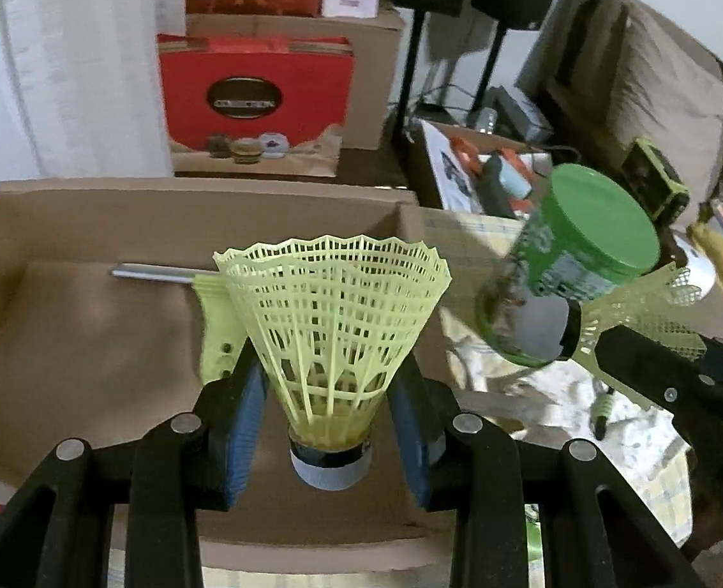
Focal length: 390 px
depth to the surface at column 377, row 311 (millimeters):
101
the surface at column 475, row 295 range from camera (millimeters):
357
yellow shuttlecock pixel:
column 331, row 322
